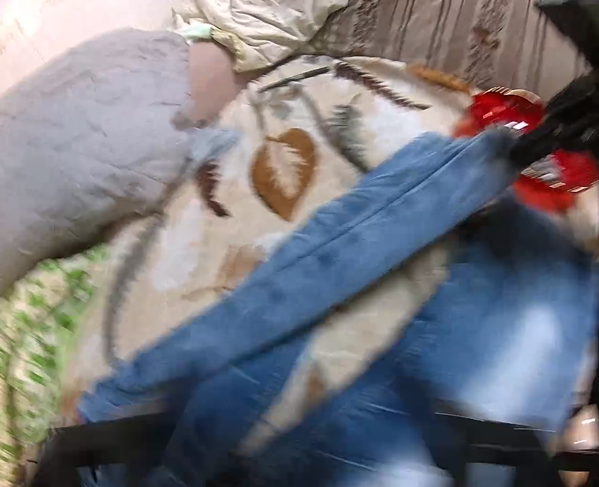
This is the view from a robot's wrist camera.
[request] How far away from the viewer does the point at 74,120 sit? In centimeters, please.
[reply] 29.3 centimeters
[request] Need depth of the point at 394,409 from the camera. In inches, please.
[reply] 6.7 inches
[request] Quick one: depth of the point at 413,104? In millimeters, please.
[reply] 386 millimeters
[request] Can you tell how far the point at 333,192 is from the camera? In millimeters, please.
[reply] 323 millimeters
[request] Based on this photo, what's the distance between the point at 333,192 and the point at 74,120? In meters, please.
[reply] 0.386 meters
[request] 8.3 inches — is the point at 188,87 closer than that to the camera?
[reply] no
